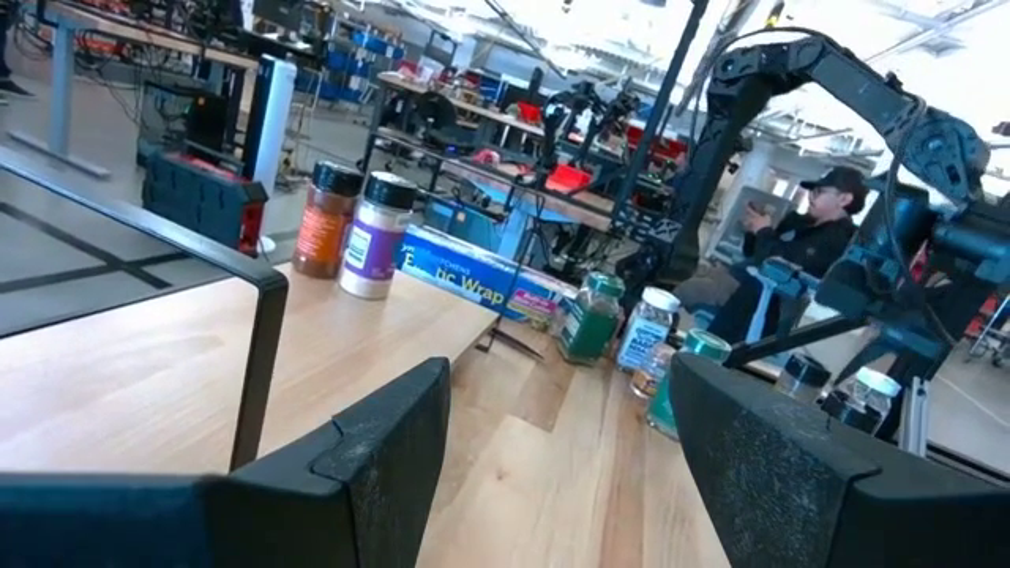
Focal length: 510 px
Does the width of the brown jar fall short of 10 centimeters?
Yes
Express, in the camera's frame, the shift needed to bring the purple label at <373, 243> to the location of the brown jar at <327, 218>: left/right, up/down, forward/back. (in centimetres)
left by 4.3; up by 2.3; forward by 0.4
